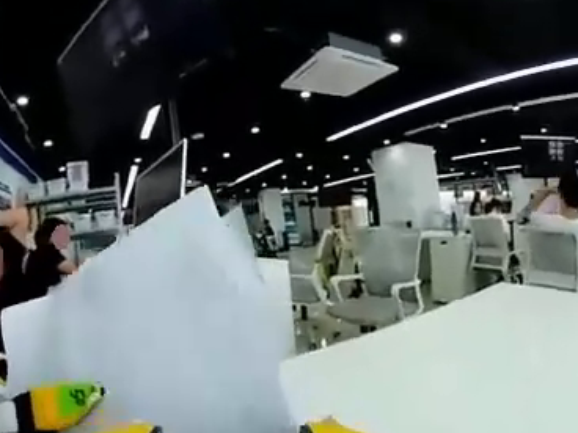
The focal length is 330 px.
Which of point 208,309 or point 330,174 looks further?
point 330,174

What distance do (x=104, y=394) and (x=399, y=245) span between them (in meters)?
2.318

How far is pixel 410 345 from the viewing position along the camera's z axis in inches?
19.35

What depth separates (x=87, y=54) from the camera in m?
0.686

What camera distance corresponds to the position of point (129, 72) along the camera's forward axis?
0.636 meters

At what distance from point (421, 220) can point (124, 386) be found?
6661mm

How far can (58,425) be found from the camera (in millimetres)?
130

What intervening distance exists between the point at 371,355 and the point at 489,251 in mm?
3157

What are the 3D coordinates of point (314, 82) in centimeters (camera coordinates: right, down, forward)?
(32.0, -145.2, 335.6)

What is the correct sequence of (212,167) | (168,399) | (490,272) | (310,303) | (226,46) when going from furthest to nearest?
(212,167) → (490,272) → (310,303) → (226,46) → (168,399)

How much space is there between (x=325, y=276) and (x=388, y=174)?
4.538m

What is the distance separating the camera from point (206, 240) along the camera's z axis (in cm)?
18.1

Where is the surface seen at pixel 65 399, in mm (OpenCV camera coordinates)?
(-131, 105, 139)

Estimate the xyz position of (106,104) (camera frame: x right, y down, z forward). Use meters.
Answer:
(-0.437, -0.305, 0.707)

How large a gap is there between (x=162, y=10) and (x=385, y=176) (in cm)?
624.4

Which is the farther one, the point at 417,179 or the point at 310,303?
the point at 417,179

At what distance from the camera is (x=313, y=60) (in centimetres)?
287.6

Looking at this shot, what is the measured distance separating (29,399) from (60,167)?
6.162m

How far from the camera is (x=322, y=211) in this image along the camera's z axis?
5.439 m

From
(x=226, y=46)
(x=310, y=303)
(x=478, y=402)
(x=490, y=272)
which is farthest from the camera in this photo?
(x=490, y=272)

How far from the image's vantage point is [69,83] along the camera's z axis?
760 mm

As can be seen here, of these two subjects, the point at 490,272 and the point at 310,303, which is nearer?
the point at 310,303

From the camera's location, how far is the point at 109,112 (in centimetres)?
71.3
